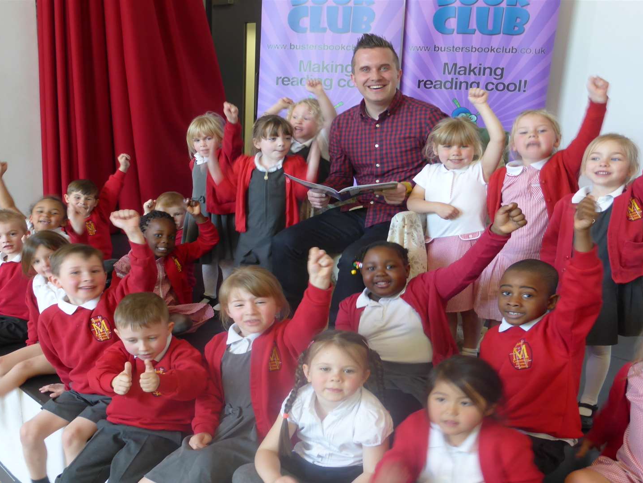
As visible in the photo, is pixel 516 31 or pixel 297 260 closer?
pixel 297 260

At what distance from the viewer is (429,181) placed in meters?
2.17

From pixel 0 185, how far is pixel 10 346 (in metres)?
1.15

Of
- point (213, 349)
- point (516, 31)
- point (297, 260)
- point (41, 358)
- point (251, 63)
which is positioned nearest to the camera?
point (213, 349)

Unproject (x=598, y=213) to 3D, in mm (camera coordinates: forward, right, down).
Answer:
(1867, 891, -89)

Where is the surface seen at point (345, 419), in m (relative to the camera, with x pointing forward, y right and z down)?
(1.32, 0.06, 0.41)

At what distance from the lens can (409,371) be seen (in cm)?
178

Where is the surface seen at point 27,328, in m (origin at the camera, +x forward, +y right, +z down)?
(2.28, -1.21, 0.36)

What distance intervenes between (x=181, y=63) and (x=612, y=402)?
384 centimetres

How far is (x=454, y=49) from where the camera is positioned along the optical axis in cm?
365

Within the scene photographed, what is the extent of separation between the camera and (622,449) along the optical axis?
146cm

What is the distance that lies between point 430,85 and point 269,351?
2.68 metres

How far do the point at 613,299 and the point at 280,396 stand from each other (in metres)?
1.13

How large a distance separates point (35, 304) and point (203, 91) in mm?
2901

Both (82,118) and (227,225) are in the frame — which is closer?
(227,225)

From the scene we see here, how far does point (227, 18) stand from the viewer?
4953 millimetres

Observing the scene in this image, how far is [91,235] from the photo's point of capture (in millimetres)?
2853

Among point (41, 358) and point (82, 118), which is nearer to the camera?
point (41, 358)

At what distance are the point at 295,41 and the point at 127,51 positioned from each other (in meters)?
1.21

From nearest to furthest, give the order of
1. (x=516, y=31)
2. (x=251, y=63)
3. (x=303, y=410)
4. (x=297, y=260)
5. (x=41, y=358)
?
(x=303, y=410), (x=41, y=358), (x=297, y=260), (x=516, y=31), (x=251, y=63)

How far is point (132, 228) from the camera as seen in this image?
1.86 metres

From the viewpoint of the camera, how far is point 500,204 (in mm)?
2057

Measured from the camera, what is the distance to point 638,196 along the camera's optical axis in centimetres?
183
